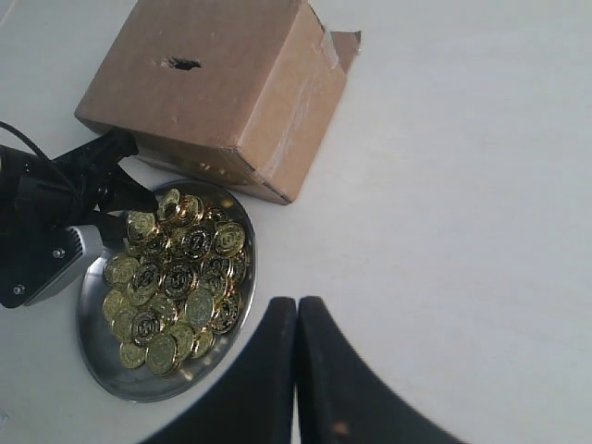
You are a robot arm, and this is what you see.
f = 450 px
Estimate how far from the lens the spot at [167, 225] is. around 45.0 centimeters
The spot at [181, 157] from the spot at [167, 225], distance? around 8.3 centimeters
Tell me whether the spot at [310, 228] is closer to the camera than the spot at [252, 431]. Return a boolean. false
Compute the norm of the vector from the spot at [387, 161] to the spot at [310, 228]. around 8.9 centimeters
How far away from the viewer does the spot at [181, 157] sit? around 40.0 centimeters
